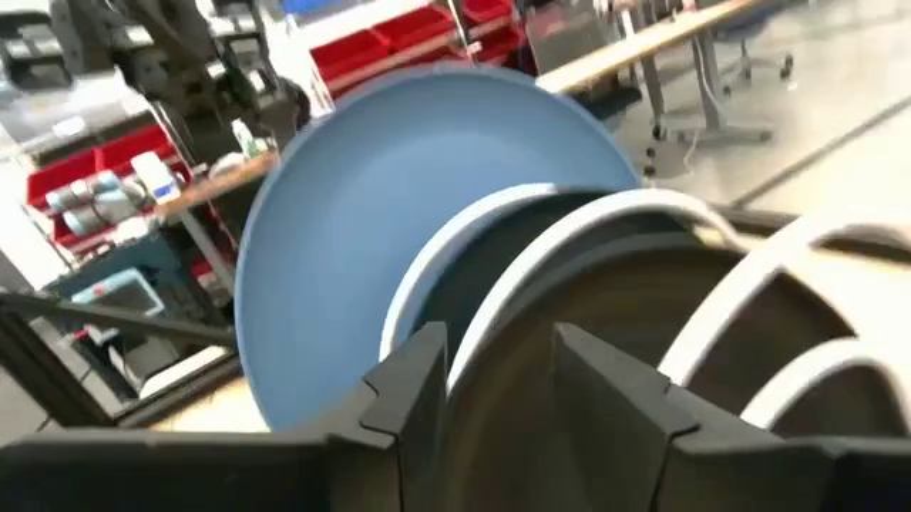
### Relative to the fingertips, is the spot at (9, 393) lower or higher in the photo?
In the photo, the spot at (9, 393) appears lower than the fingertips.

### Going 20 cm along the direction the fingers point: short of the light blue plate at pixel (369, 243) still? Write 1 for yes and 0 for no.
0

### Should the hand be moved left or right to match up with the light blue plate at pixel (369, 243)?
Left, that's it.

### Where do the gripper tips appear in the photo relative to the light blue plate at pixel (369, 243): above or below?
The gripper tips appear below the light blue plate at pixel (369, 243) in the photo.

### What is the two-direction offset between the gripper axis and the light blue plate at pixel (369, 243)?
It's 5.8 cm left and 2.5 cm down in the gripper's frame.

